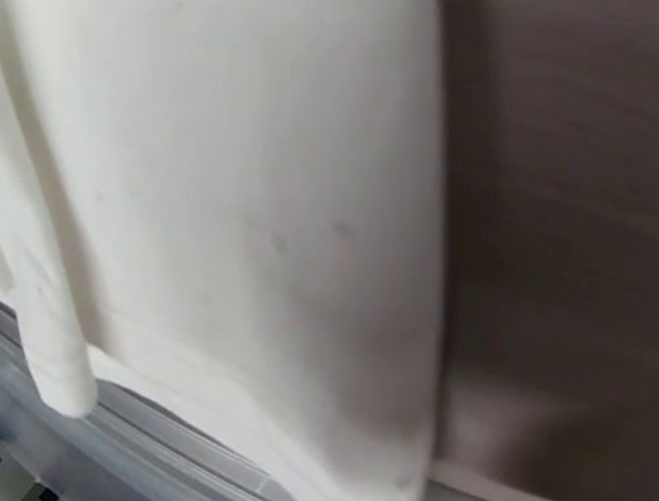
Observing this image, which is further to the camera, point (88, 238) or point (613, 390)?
point (88, 238)

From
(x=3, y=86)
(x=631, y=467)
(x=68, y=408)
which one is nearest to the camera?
(x=631, y=467)

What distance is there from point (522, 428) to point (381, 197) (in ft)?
0.15

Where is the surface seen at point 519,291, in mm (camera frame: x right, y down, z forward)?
(25, 5, 66)

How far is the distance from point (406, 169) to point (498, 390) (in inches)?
1.57

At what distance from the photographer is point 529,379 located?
2.91 inches

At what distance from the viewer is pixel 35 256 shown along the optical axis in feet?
0.37

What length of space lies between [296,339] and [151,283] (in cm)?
3.9

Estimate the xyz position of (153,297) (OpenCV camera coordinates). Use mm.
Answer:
(-37, 10, 108)

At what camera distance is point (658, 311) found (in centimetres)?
5.6

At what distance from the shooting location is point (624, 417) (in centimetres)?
6.8

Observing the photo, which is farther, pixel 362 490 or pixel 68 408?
pixel 68 408

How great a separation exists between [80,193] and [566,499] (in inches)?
4.55

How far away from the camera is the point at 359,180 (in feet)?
0.21

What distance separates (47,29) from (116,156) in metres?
0.03

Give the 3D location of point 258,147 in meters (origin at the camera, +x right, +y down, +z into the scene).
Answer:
(-0.009, -0.014, 0.070)

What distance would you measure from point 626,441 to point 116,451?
0.23 metres

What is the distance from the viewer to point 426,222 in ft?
0.21

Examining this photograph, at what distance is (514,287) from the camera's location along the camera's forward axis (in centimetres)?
6.6

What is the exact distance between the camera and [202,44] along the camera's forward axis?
66 mm

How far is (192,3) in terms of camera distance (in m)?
0.06

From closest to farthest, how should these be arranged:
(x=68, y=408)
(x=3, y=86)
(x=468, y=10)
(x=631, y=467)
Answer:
(x=468, y=10)
(x=631, y=467)
(x=3, y=86)
(x=68, y=408)
